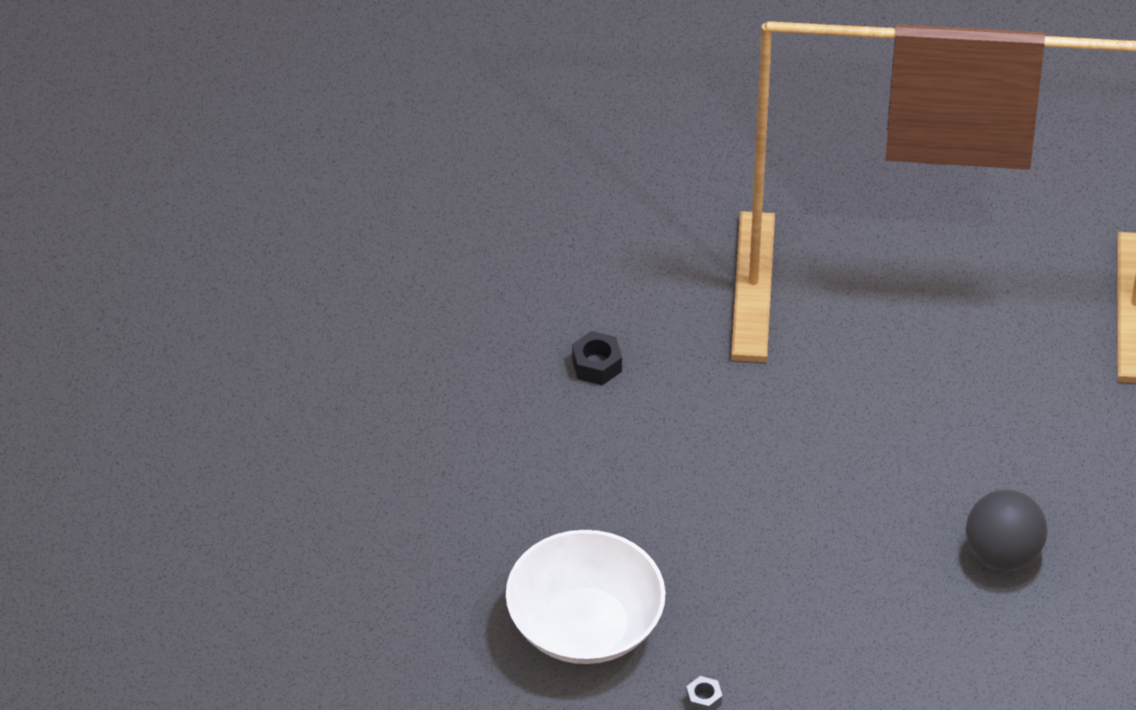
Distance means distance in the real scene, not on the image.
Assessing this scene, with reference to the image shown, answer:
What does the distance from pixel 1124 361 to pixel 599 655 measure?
55.4 centimetres

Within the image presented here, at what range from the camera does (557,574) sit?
405.8 cm

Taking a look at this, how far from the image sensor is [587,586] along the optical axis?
406.2cm

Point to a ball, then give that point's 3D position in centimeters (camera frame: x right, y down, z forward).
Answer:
(1006, 530), at (35.6, 14.2, 403.2)

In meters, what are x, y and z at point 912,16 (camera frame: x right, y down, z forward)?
(0.310, -0.304, 4.470)

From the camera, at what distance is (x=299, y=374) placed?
4207 millimetres

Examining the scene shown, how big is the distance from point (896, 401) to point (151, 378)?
63.0 centimetres

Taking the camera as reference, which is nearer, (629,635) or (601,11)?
(629,635)

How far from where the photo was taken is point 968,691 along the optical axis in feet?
13.137

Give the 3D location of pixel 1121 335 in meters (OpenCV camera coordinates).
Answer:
(0.470, -0.017, 4.223)

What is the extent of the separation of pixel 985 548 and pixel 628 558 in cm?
29.0

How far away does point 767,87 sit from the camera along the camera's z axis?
13.324 ft

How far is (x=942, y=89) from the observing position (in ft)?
13.258

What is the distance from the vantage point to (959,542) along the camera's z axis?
13.447 ft

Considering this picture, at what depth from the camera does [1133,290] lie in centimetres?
423.1

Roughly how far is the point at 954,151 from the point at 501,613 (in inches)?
20.97

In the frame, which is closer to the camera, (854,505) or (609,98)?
(854,505)
